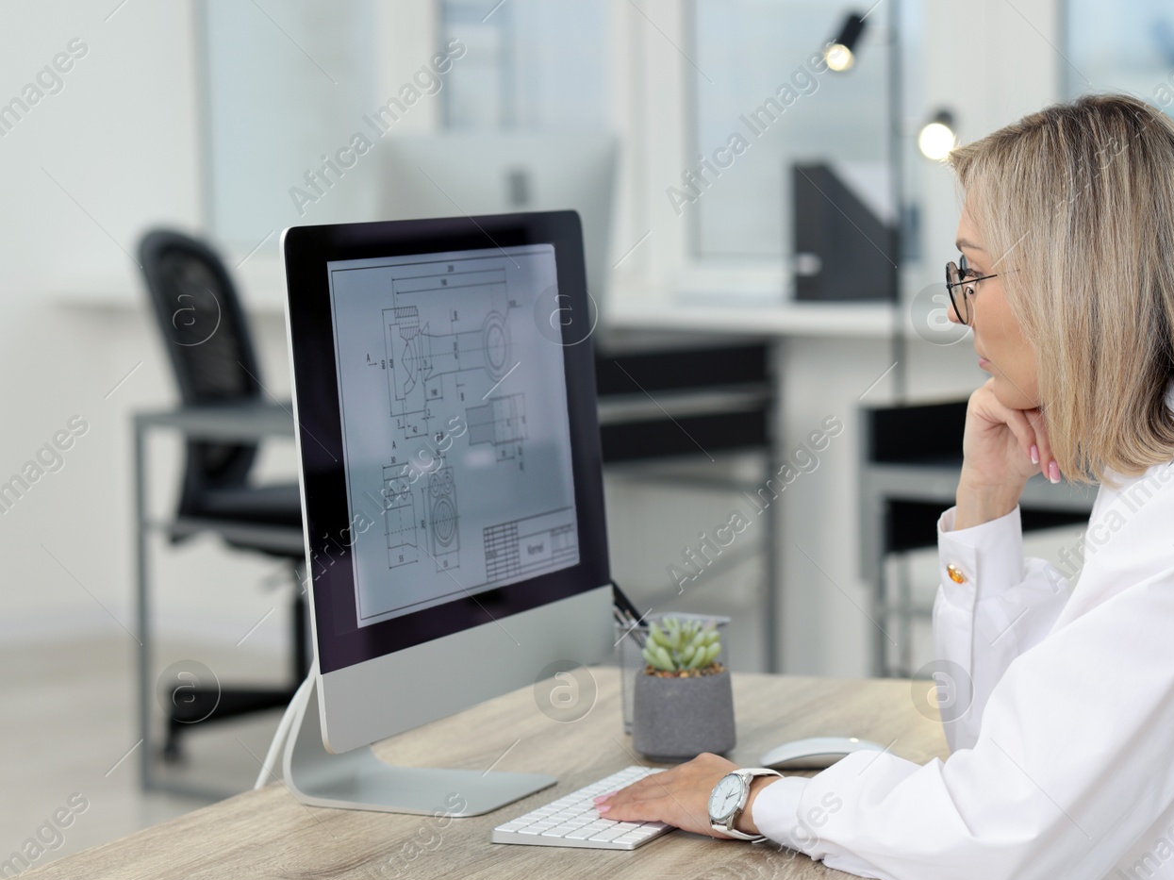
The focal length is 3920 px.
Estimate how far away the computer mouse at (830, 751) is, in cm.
306.9
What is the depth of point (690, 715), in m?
3.13
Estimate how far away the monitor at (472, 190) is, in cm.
573.2
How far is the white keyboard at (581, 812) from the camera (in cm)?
292.6
